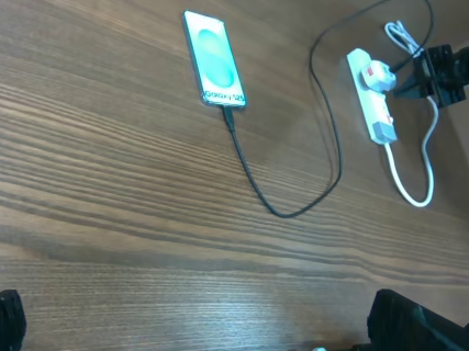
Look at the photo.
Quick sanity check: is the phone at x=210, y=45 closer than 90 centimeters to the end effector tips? yep
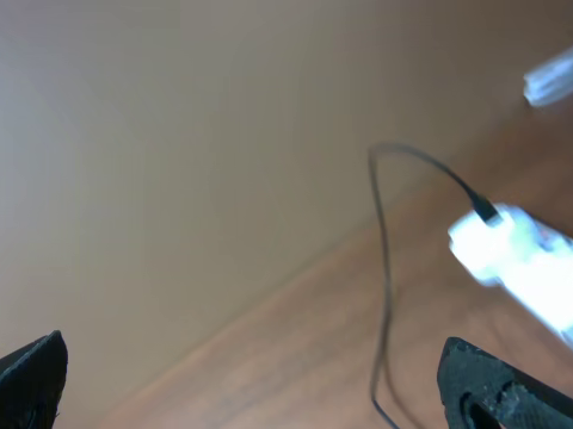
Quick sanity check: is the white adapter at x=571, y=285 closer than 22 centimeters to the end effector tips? nope
